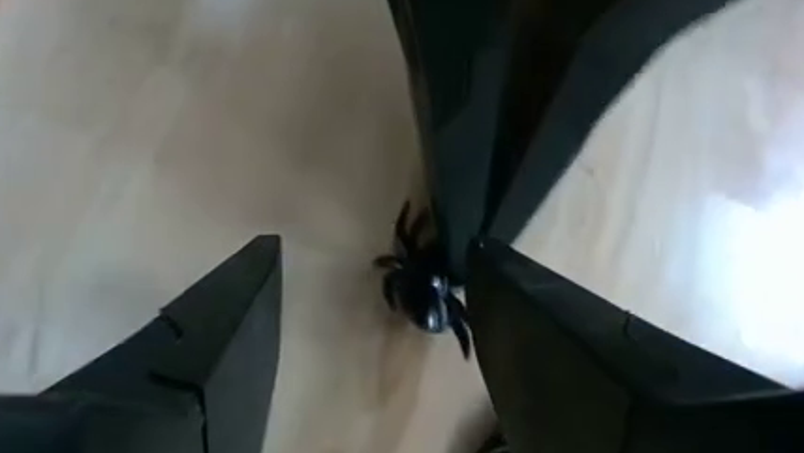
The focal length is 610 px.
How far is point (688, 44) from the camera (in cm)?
17.6
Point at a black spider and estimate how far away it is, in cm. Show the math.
Pixel: (419, 286)
Edge pixels: (388, 300), (450, 274)
Apparent size = √((450 - 388)² + (300 - 274)²) = 67 px
Physical size ≈ 1.4 cm
Distance = focal length · physical size / apparent size = 610 · 1.4 / 67 = 12.7 cm
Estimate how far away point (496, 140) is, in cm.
11.6
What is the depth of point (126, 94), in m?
0.127
